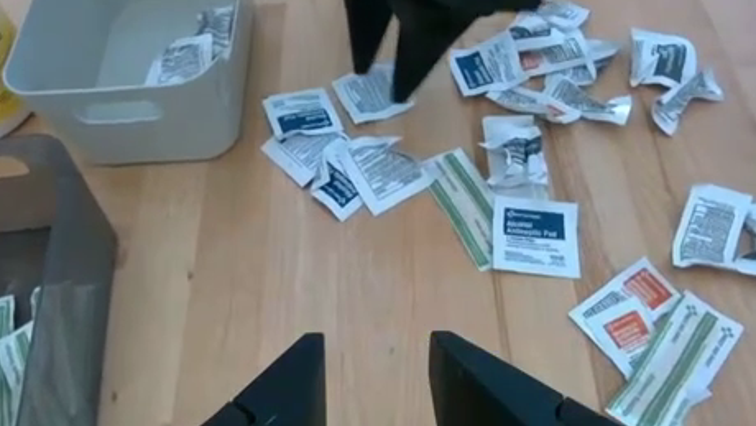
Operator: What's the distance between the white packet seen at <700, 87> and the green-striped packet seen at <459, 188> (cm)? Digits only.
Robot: 18.4
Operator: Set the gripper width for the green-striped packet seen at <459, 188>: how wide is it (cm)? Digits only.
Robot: 3.0
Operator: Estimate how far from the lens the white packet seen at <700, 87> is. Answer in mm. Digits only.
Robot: 361
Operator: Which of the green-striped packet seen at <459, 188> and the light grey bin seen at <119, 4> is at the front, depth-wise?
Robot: green-striped packet
